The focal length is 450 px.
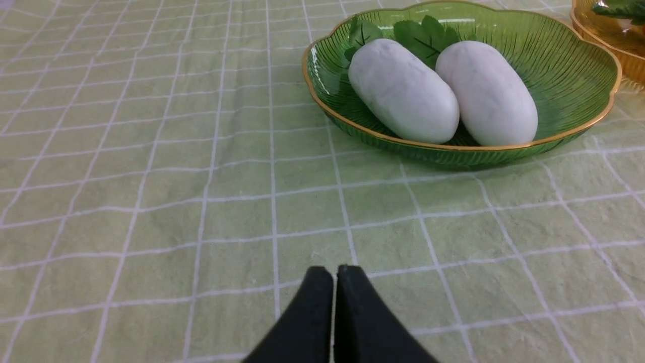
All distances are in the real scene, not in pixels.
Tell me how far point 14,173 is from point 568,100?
17.55 inches

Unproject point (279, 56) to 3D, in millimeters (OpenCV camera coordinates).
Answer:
(-48, -139, 484)

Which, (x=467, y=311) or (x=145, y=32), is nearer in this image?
(x=467, y=311)

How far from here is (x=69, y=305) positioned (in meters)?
0.26

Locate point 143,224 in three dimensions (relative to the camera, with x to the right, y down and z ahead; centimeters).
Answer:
(-12.2, 2.5, 30.7)

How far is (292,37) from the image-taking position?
20.38 inches

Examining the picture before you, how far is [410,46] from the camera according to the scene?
435mm

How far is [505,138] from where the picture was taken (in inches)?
12.38

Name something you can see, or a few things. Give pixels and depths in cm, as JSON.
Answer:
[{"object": "green plate", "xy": [569, 66], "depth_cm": 39.2}]

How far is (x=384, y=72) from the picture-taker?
348 mm

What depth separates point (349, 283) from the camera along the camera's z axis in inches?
4.06

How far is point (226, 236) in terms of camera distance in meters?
0.29

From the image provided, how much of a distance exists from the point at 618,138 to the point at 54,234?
0.41 metres

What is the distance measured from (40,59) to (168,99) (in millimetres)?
194

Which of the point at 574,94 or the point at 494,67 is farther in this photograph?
the point at 574,94

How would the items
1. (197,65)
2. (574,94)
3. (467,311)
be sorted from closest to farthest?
1. (467,311)
2. (574,94)
3. (197,65)

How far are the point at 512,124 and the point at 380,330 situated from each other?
0.27 m

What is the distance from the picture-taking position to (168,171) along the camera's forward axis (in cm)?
34.7
